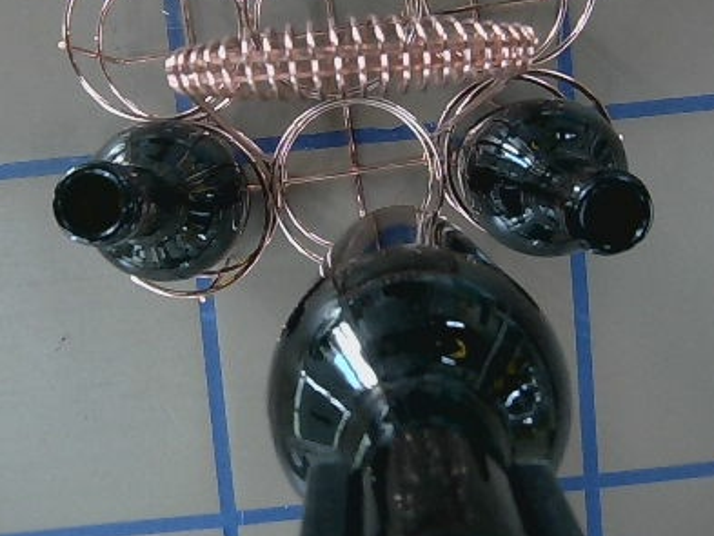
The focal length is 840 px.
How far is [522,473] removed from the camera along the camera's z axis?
0.512 feet

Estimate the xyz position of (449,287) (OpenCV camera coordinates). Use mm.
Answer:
(20, 4, 186)

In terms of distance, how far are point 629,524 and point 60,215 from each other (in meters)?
0.44

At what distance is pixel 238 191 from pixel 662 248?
29.4 cm

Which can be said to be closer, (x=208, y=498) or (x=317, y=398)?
(x=317, y=398)

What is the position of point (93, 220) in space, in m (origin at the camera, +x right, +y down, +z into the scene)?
(-0.086, -0.016, 0.275)

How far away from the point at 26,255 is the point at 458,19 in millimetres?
308

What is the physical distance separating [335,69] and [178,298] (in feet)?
1.18

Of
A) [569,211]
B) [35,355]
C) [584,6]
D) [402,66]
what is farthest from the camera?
[35,355]

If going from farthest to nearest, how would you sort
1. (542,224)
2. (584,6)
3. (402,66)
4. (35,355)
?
(35,355), (584,6), (542,224), (402,66)

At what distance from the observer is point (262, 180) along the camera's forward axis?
1.472 ft

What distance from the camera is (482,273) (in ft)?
0.64

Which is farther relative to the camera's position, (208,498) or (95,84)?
(208,498)

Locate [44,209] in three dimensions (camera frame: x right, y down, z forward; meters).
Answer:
(-0.195, -0.037, 0.528)

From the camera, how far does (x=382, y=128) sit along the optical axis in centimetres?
51.7

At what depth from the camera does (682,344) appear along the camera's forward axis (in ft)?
1.78

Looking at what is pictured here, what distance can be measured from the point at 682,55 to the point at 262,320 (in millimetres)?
312

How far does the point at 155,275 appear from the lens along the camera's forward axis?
1.206ft

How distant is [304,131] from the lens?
0.52 m

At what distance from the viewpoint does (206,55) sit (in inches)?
8.01

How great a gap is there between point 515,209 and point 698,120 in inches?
9.05

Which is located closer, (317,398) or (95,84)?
(317,398)

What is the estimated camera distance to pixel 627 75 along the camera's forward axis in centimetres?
51.3
